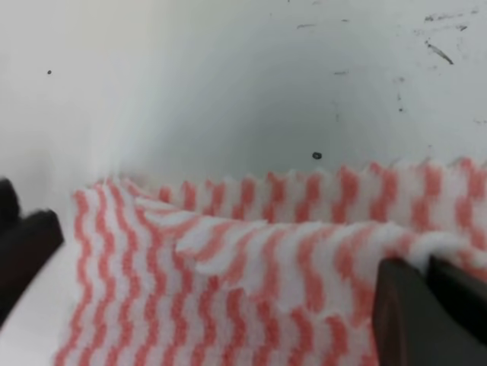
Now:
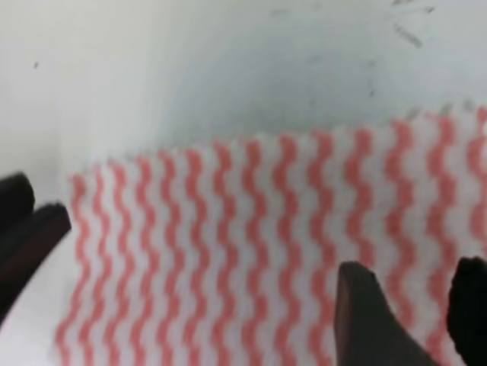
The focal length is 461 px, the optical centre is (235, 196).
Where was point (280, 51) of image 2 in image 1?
[300, 67]
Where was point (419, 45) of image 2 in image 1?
[451, 64]
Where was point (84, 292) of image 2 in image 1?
[83, 316]
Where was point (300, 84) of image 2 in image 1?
[322, 101]
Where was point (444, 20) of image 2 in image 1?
[478, 39]
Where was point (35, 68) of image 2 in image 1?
[41, 79]
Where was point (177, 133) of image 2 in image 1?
[189, 149]
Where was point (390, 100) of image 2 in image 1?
[420, 120]
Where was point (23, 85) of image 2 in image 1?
[27, 97]
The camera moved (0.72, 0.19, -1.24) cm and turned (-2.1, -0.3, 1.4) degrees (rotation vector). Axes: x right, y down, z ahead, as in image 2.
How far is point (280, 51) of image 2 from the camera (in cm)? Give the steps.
Match in image 1: (300, 67)
Lens distortion: small
Corrected for the turn = (300, 67) rotated by (2.1, 0.3, -1.4) degrees = (300, 47)
Disparity in x = 300 − 280 = 20 px
Pixels from centre = 300 − 235 = 65 px
Depth = (focal length × move right − pixels from centre × move ahead) / disparity = (461 × 0.72 − 65 × (-1.24)) / 20 = (331.92 − (-80.6)) / 20 = 412.52 / 20 = 20.6 cm
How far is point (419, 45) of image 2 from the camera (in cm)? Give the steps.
Match in image 1: (451, 64)
Lens distortion: small
Corrected for the turn = (451, 64) rotated by (2.1, 0.3, -1.4) degrees = (453, 40)
Disparity in x = 453 − 419 = 34 px
Pixels from centre = 453 − 235 = 218 px
Depth = (focal length × move right − pixels from centre × move ahead) / disparity = (461 × 0.72 − 218 × (-1.24)) / 34 = (331.92 − (-270.32)) / 34 = 602.24 / 34 = 17.7 cm
